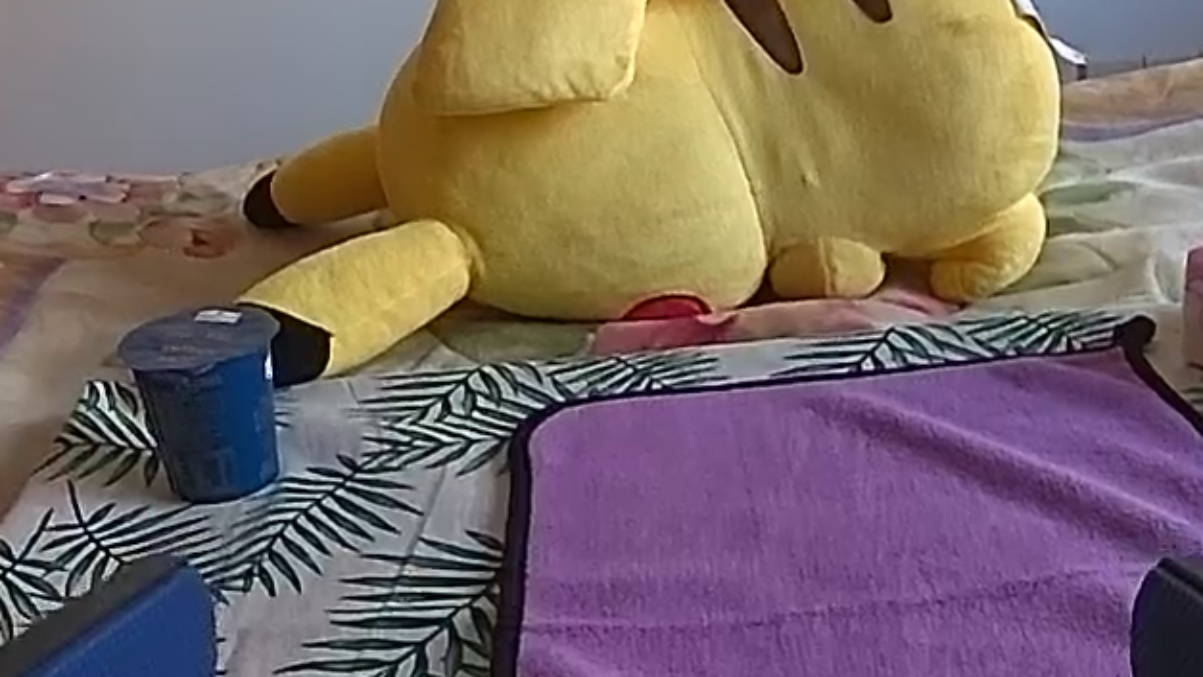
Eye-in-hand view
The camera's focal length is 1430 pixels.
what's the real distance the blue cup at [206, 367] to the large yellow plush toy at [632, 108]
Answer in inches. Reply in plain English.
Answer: The segment joining the blue cup at [206, 367] and the large yellow plush toy at [632, 108] has a length of 11.2 inches.
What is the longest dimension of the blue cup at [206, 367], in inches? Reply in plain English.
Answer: The real-world length of the blue cup at [206, 367] comes to approximately 3.1 inches.
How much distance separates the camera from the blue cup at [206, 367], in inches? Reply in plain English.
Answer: Relative to the camera, the blue cup at [206, 367] sits at a depth of 21.5 inches.
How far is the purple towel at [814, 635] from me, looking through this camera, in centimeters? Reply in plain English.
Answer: Relative to the camera, the purple towel at [814, 635] sits at a depth of 44.8 centimeters.
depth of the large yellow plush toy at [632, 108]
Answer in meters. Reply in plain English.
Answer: Looking through the camera, the large yellow plush toy at [632, 108] is about 0.745 meters away.
